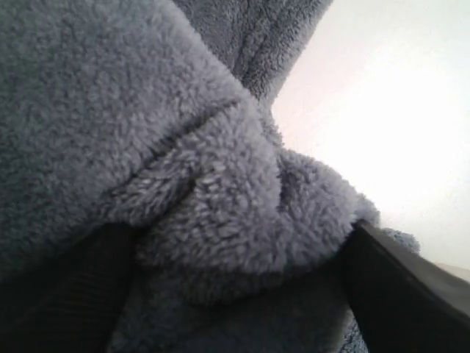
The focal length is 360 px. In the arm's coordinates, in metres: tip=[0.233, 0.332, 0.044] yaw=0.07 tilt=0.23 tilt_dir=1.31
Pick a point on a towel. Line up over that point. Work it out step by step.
Towel: pixel (221, 199)
Spot straight below the gripper: (239, 263)
Offset right in the image: about -0.008 m
Offset up in the image: about 0.028 m
Image right, in the arm's axes = (cos(yaw), sin(yaw)) = (cos(0.07), sin(0.07)) = (0.998, 0.070)
Image up, in the arm's axes = (-sin(yaw), cos(yaw)) = (-0.070, 0.998)
Move = offset right * image right + offset up * image up = -0.008 * (0.998, 0.070) + 0.028 * (-0.070, 0.998) = (-0.010, 0.027) m
Goal = tip + move = (0.233, 0.332) + (-0.010, 0.027) = (0.223, 0.359) m
Length of the move = sqrt((-0.010)^2 + 0.027^2) = 0.029 m
Lined up before moving (within 0.02 m)? 0.029 >= 0.02, so no
